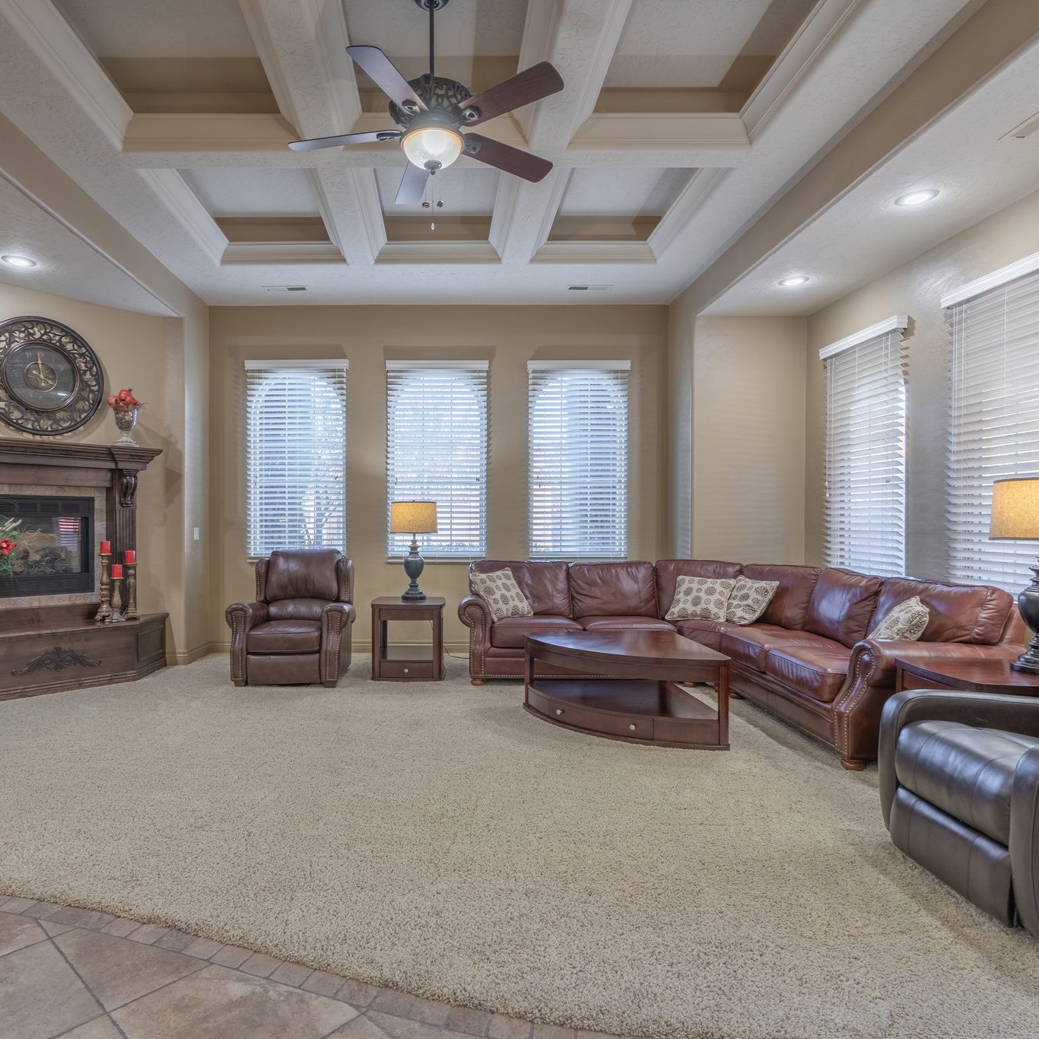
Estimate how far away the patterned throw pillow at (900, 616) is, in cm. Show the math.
Edge pixels: (916, 595), (875, 639)
Real span: about 32.2 cm
Span in the image = sqrt((916 - 875)^2 + (639 - 595)^2) = 60 px
Focal length: about 690 px
Distance from the camera = focal length * real span / span in the image = 690 * 32.2 / 60 = 370.3 cm
